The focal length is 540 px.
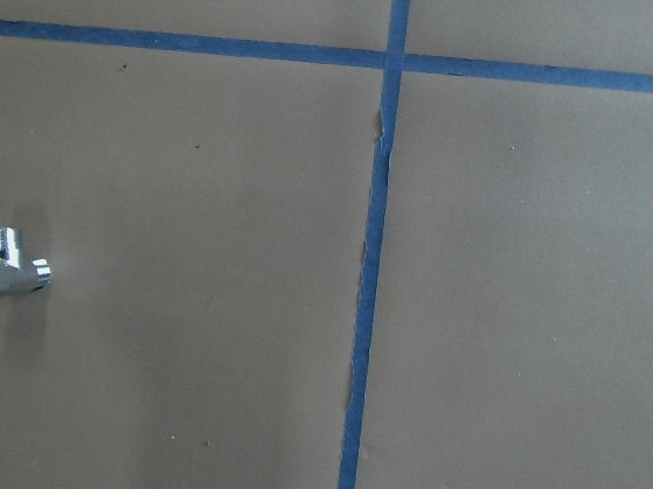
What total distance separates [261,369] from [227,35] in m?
0.20

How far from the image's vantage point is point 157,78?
320 mm

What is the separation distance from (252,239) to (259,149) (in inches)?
2.11

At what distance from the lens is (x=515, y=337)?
31.7 cm

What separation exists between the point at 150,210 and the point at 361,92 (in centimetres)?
14.4

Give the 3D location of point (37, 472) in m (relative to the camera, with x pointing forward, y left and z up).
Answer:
(0.329, 0.177, -0.140)

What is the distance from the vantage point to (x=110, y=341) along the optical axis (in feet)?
1.07

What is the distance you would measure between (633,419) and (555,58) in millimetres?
214

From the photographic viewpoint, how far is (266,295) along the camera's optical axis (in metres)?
0.32

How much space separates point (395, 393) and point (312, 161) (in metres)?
0.15

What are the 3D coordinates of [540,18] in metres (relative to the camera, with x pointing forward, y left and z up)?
(0.311, -0.123, 0.130)

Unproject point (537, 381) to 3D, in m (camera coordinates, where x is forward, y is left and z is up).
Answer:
(0.317, -0.123, -0.080)

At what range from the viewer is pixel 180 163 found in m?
0.32

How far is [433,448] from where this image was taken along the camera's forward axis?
320 millimetres

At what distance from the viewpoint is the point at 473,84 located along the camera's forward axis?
314mm

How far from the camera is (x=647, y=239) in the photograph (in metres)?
0.31

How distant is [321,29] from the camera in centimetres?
31.6

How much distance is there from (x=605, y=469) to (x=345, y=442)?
5.98 inches
